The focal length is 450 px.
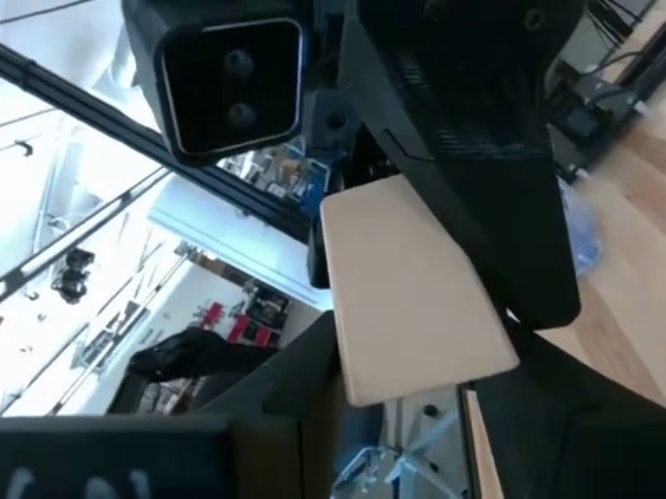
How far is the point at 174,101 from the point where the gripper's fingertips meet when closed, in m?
0.10

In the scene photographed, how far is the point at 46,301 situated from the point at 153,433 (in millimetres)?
4730

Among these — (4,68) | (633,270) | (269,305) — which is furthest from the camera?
(269,305)

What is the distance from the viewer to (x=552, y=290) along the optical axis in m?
0.08

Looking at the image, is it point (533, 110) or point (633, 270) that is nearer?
point (533, 110)

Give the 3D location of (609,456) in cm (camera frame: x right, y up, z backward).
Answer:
(3.4, -2.5, -5.2)

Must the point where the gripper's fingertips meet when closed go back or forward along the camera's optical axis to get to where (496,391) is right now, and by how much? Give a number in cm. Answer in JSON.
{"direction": "back", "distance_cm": 2.2}

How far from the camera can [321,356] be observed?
82 millimetres

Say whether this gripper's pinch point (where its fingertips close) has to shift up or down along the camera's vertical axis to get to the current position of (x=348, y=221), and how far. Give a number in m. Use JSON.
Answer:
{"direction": "up", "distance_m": 0.026}

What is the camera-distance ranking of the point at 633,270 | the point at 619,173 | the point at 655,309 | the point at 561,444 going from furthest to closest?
1. the point at 619,173
2. the point at 633,270
3. the point at 655,309
4. the point at 561,444

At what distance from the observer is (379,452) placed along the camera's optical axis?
5.666 ft

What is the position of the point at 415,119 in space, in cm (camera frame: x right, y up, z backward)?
(1.7, 2.7, -9.4)

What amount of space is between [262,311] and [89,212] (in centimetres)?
193.2

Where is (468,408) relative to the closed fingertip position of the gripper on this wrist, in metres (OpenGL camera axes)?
(0.163, -0.193, -0.484)

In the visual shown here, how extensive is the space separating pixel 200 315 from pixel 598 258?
15.556 feet

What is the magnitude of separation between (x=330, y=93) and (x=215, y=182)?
0.59 m

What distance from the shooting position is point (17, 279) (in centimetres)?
356.5

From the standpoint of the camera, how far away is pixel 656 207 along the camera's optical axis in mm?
460

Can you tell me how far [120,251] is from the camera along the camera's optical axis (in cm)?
452.0

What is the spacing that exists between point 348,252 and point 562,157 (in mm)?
650

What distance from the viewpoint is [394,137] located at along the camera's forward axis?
0.331 feet

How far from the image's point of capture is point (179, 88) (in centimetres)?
13.8

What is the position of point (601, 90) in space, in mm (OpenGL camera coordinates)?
(369, 219, -599)

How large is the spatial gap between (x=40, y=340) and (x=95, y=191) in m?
1.40

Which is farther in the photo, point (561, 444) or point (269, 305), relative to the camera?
point (269, 305)

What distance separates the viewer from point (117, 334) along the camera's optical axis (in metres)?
4.68

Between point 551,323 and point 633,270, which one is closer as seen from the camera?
point 551,323
